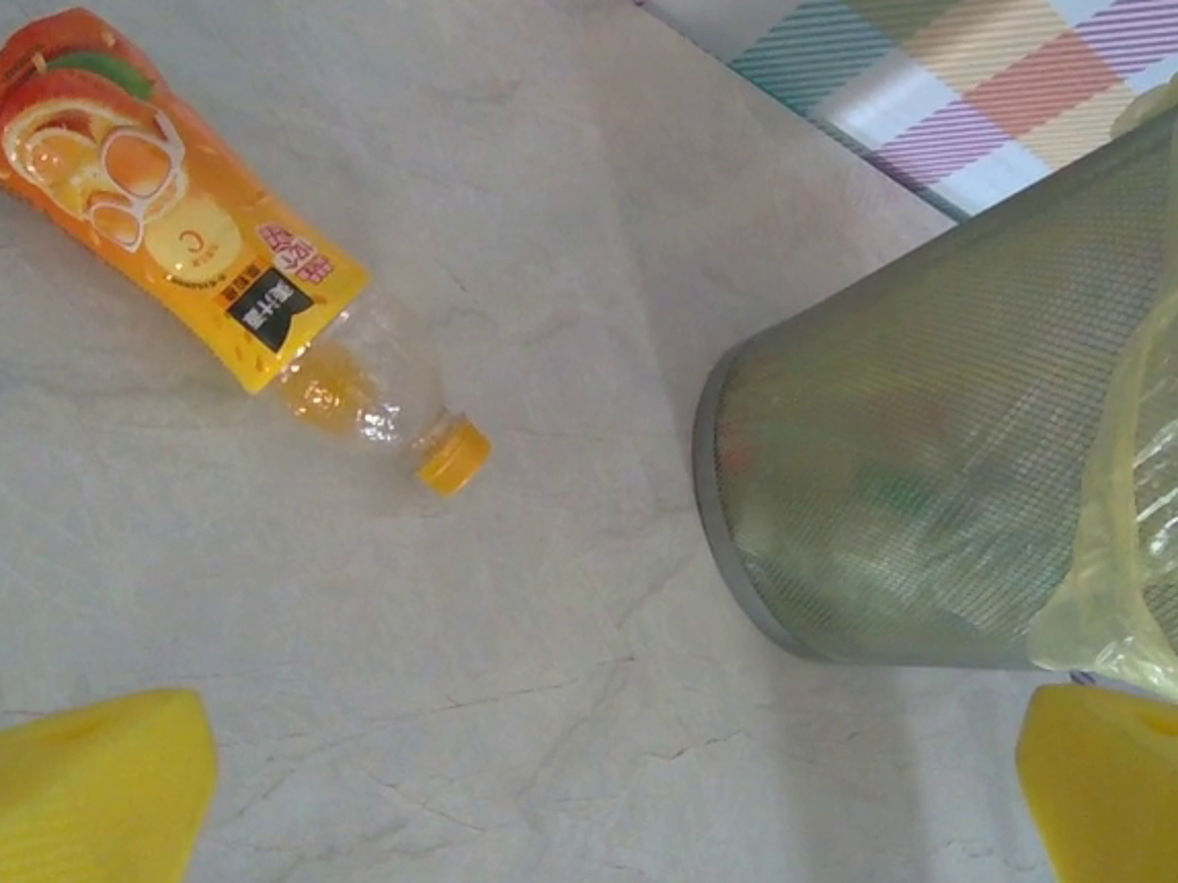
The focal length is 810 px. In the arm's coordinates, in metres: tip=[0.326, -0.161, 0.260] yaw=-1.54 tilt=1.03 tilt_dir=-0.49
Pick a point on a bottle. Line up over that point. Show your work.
Bottle: pixel (74, 124)
Going straight down, the gripper lands at: (151, 746)
Gap right in the image ≈ -0.068 m
Gap up in the image ≈ 0.179 m
Image right, in the arm's axes = (cos(yaw), sin(yaw)) = (cos(-1.54), sin(-1.54)) = (0.031, -1.000)
Image up, in the arm's axes = (-sin(yaw), cos(yaw)) = (1.000, 0.031)
Move = gap right × image right + gap up × image up = -0.068 × (0.031, -1.000) + 0.179 × (1.000, 0.031) = (0.177, 0.074) m
New position = tip + move = (0.326, -0.161) + (0.177, 0.074) = (0.503, -0.087) m
Distance to move = √(0.177² + 0.074²) = 0.192 m
Lined up already (within 0.02 m)? 0.192 ≥ 0.02, so no
